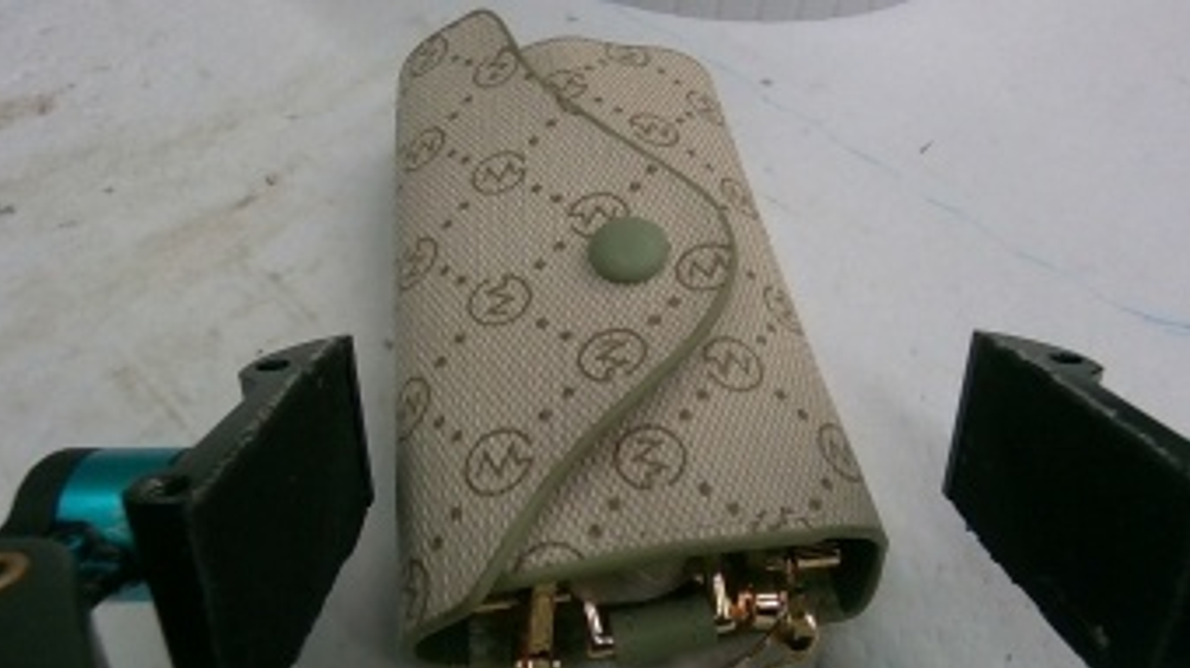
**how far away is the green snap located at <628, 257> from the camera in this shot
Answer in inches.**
The camera is 3.8 in from the green snap located at <628, 257>.

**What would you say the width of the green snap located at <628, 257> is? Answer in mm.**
Looks like 10 mm.

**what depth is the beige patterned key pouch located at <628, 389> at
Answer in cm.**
That's 8.7 cm.

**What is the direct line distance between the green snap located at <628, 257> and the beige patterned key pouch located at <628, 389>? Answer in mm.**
Looks like 19 mm.

